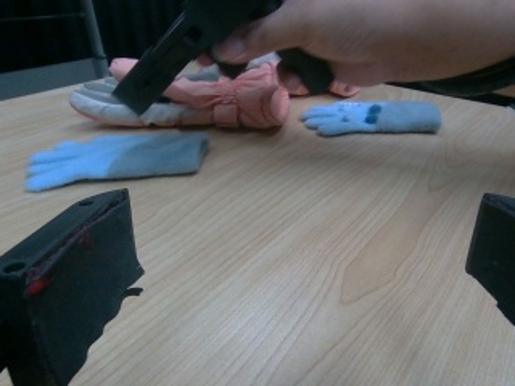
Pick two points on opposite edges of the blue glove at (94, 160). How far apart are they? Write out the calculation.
Physical size ≈ 13.9 cm
Edge pixels: (27, 168), (206, 147)
Size in pixels = √((206 - 27)² + (168 - 147)²) = 180 px
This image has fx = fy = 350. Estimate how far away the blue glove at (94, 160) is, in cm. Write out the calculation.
Depth = focal length · physical size / size in pixels = 350 · 13.9 / 180 = 27.0 cm
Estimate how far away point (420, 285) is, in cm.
17.5
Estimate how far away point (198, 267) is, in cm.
18.4
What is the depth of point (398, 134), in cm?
33.8
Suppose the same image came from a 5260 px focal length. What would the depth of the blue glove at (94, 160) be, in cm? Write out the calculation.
Depth = focal length · physical size / size in pixels = 5260 · 13.9 / 180 = 406.2 cm
